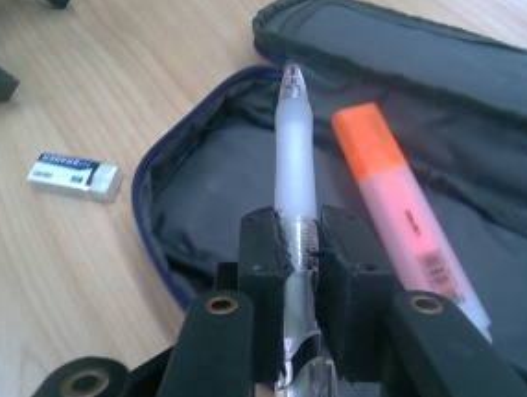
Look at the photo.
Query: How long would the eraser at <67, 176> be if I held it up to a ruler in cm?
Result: 4.5
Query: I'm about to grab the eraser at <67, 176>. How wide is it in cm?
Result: 1.9
